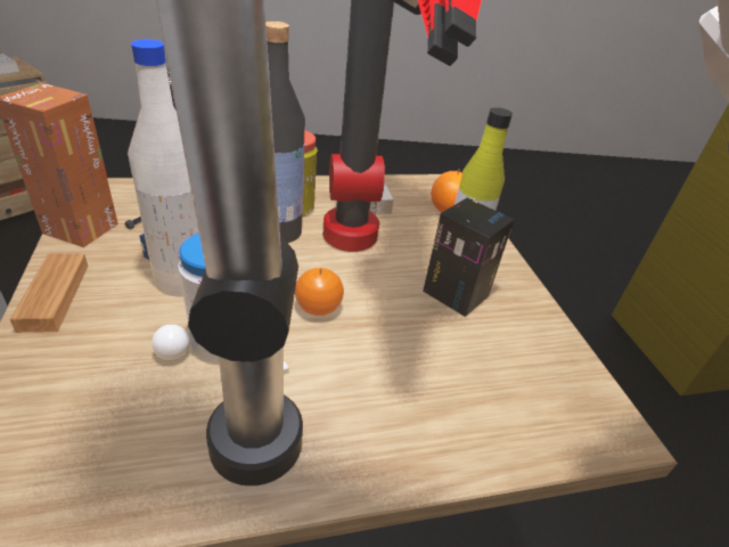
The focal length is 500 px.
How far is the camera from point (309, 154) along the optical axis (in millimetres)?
770

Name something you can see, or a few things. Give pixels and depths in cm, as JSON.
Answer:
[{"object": "bottle", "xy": [160, 169], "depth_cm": 54.2}, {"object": "block", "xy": [50, 293], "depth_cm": 60.4}, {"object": "box", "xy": [59, 162], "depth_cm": 63.4}, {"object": "ball", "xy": [170, 342], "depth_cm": 54.8}]

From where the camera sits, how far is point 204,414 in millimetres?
521

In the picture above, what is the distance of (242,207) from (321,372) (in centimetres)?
31.9

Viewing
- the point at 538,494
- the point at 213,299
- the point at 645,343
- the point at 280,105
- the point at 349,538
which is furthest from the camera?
the point at 645,343

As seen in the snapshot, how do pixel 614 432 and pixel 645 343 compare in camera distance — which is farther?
pixel 645 343

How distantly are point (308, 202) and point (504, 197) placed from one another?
215.8 cm

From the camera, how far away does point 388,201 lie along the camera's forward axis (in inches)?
33.54

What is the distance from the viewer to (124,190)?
0.843m

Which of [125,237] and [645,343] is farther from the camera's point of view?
[645,343]

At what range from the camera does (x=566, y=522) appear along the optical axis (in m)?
1.357

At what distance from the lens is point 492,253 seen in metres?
0.636

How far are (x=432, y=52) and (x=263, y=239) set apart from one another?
0.540 feet

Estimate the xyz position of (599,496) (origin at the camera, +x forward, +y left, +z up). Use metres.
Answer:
(1.427, -0.669, -0.633)

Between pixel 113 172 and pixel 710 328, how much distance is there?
2668 millimetres

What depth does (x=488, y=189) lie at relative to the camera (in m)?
0.692

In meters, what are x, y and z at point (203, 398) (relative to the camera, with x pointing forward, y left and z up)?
(0.536, 0.172, -0.133)

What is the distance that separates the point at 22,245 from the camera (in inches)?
80.14
